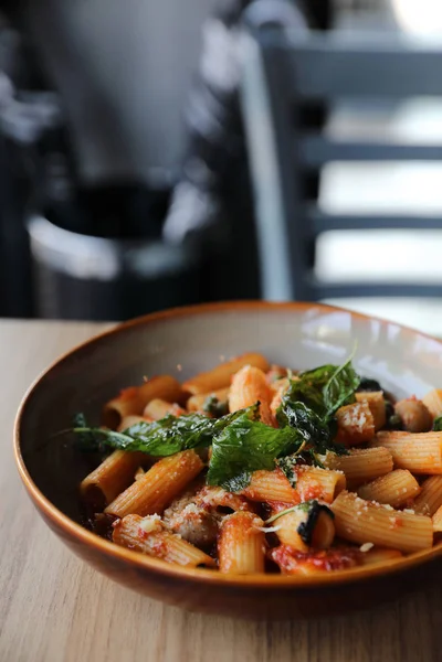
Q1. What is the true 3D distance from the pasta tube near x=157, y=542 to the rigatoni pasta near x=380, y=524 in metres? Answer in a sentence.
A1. The pasta tube near x=157, y=542 and the rigatoni pasta near x=380, y=524 are 0.088 m apart.

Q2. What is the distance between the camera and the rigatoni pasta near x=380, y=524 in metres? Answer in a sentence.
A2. The estimated depth of the rigatoni pasta near x=380, y=524 from the camera is 0.478 m.

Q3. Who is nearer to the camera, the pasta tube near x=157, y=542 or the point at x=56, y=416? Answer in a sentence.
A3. Of the point at x=56, y=416 and the pasta tube near x=157, y=542, the one nearer the lens is the pasta tube near x=157, y=542.

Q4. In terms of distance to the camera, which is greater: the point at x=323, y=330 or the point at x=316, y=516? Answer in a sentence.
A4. Given the point at x=323, y=330 and the point at x=316, y=516, the farther one from the lens is the point at x=323, y=330.

